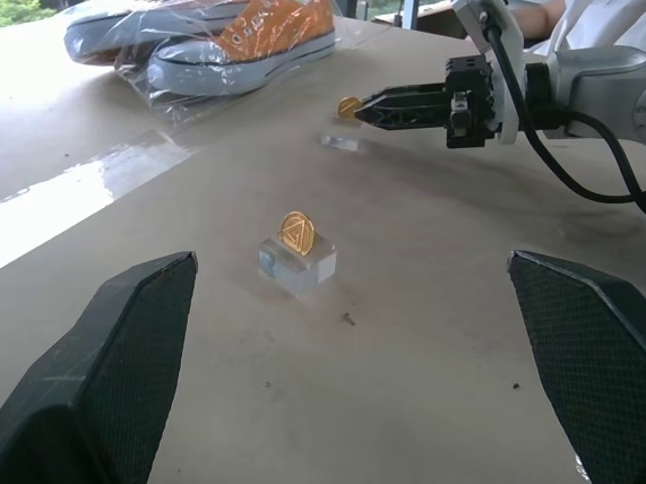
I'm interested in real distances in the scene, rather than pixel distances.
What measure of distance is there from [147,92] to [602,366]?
39.2 centimetres

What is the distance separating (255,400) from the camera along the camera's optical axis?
0.172 meters

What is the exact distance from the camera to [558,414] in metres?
0.082

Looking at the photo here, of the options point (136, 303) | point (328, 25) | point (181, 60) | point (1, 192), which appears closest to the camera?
point (136, 303)

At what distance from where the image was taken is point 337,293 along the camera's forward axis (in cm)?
22.4

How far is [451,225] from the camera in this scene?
0.281 metres

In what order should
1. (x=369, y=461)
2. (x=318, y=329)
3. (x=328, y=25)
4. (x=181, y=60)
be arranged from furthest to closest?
1. (x=328, y=25)
2. (x=181, y=60)
3. (x=318, y=329)
4. (x=369, y=461)

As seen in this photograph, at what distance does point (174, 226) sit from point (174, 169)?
0.233ft

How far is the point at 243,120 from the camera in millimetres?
389

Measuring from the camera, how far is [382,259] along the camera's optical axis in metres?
0.248

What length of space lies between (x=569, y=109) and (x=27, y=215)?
33.2cm

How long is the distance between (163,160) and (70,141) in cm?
7.8

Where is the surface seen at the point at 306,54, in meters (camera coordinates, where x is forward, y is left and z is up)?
(0.483, 0.018, 0.203)

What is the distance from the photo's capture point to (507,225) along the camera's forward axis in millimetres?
287

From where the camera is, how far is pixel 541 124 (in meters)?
0.294

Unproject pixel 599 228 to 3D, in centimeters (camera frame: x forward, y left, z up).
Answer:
(29.2, -17.9, 0.8)

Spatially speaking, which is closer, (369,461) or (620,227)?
(369,461)

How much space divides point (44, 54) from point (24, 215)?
0.335 metres

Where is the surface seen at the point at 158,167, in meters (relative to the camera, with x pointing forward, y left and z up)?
(0.308, 0.114, 0.052)

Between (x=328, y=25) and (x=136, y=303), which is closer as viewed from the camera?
(x=136, y=303)

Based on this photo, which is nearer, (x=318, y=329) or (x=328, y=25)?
(x=318, y=329)

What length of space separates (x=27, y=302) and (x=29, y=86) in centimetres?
31.4

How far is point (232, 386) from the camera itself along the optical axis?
176 millimetres
